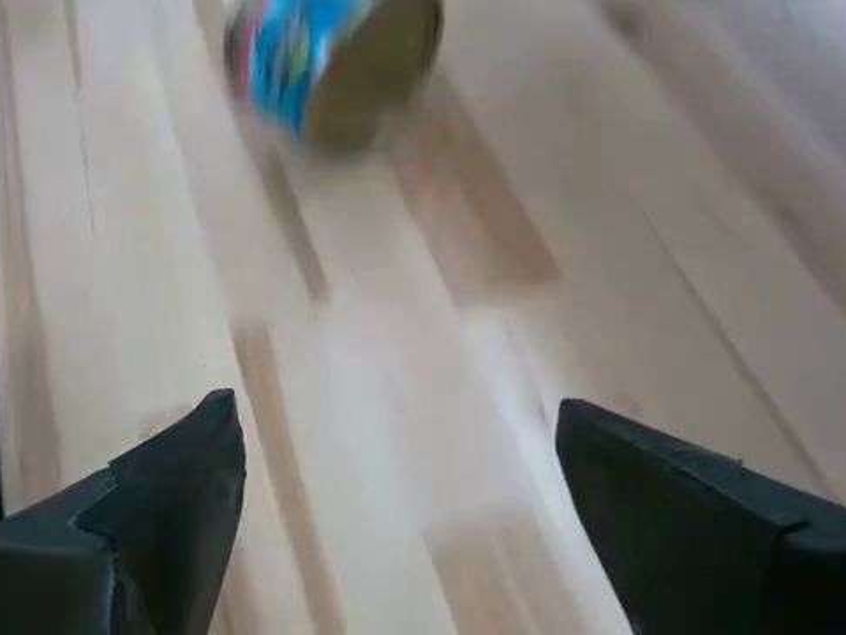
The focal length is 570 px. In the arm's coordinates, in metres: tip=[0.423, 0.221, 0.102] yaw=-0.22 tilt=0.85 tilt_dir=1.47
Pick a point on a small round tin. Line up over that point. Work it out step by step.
Small round tin: at (330, 59)
Where the gripper would land: (424, 505)
Gap right in the image ~ -0.024 m
Gap up in the image ~ 0.143 m
Image right, in the arm's axes = (cos(yaw), sin(yaw)) = (cos(-0.22), sin(-0.22)) = (0.976, -0.218)
Image up, in the arm's axes = (-sin(yaw), cos(yaw)) = (0.218, 0.976)
Move = gap right * image right + gap up * image up = -0.024 * (0.976, -0.218) + 0.143 * (0.218, 0.976) = (0.008, 0.145) m
Target = tip + move = (0.423, 0.221) + (0.008, 0.145) = (0.431, 0.366) m
Distance to move = sqrt(0.008**2 + 0.145**2) = 0.145 m
Lined up already (within 0.02 m)? 0.145 >= 0.02, so no
